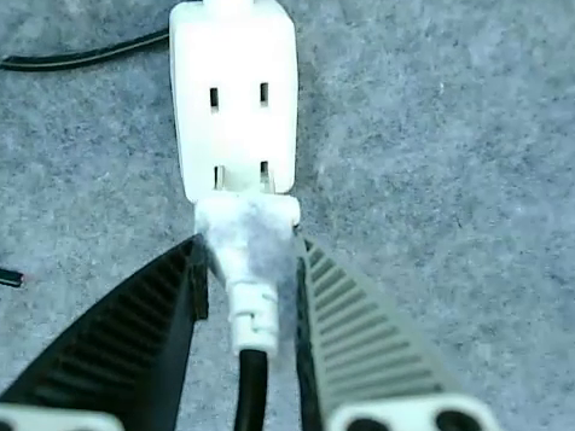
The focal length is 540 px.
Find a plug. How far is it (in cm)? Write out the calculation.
Pixel: (232, 39)
Edge pixels: (171, 88), (298, 80)
Span in the image = √((298 − 171)² + (88 − 80)²) = 127 px
Physical span ≈ 3.2 cm
Distance from the camera = focal length × physical span / span in the image = 540 × 3.2 / 127 = 13.6 cm
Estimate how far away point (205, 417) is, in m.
0.23
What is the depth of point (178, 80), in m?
0.14
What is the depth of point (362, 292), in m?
0.11
